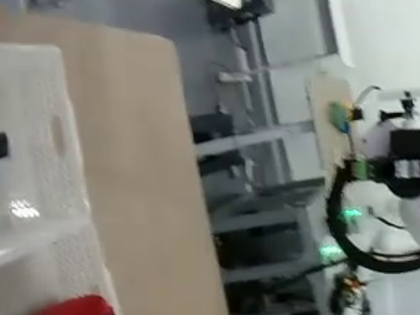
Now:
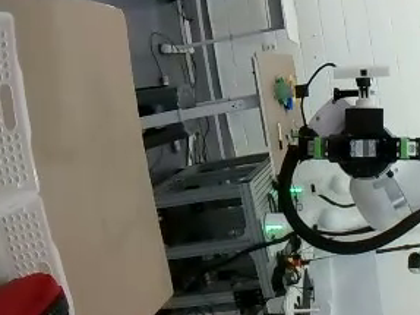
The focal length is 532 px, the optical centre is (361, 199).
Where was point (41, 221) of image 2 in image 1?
[92, 245]
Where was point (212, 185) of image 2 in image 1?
[270, 209]
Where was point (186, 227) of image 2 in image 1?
[245, 251]
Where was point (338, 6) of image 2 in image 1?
[391, 29]
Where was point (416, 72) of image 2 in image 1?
out of view
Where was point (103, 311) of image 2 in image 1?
out of view
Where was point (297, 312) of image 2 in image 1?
out of view
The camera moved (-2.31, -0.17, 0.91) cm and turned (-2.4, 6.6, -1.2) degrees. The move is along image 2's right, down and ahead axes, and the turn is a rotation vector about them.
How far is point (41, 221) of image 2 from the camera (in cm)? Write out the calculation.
Match in image 1: (92, 245)
Lens distortion: too large to triangulate
Estimated depth: about 54.3 cm
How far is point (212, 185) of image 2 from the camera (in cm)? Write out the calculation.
Match in image 1: (270, 209)
Lens distortion: small
With the camera's turn undone = (270, 209) rotated by (2.4, -6.6, 1.2) degrees = (205, 184)
Disparity in x = 205 - 212 = -7 px, too small to triangulate
Estimated depth: about 254.1 cm
